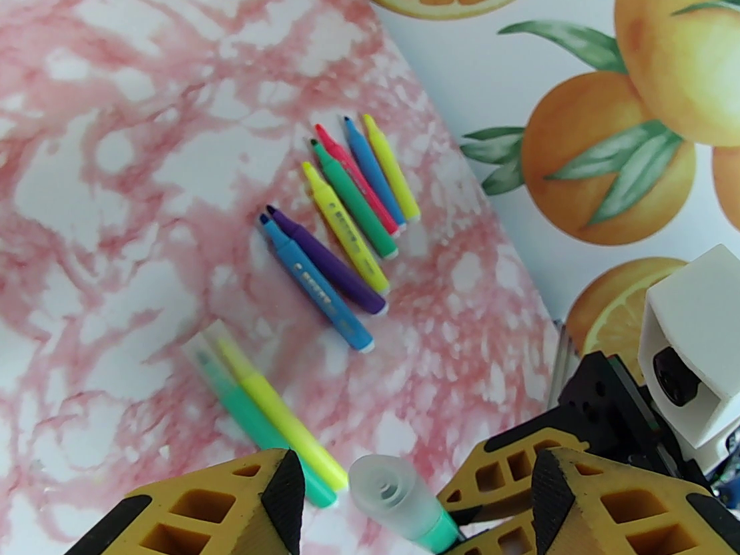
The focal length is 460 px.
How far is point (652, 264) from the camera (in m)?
0.641
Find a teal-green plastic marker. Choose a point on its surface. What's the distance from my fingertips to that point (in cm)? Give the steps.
Where the fingertips would meet: at (391, 458), depth ~ 9.2 cm
Teal-green plastic marker: at (365, 219), depth ~ 37.5 cm
Forward = object depth - fingertip depth = 37.5 - 9.2 = 28.3 cm
Right of the fingertips ~ -3.5 cm
Down from the fingertips ~ -7.0 cm
Distance = sqrt(forward**2 + right**2 + down**2) = sqrt(28.3**2 + (-3.5)**2 + (-7.0)**2) = 29.4 cm
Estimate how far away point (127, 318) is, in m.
0.194
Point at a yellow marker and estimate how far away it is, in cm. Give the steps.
Location: (324, 195)
Edge pixels: (304, 162), (384, 294)
Size in the image = sqrt((384 - 304)**2 + (294 - 162)**2) = 154 px
Physical size ~ 12.1 cm
Depth = focal length * physical size / size in the image = 460 * 12.1 / 154 = 36.1 cm
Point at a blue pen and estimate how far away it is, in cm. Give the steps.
Location: (303, 271)
Edge pixels: (259, 216), (368, 350)
Size in the image = sqrt((368 - 259)**2 + (350 - 216)**2) = 173 px
Physical size ~ 12.1 cm
Depth = focal length * physical size / size in the image = 460 * 12.1 / 173 = 32.2 cm
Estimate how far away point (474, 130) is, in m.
0.657
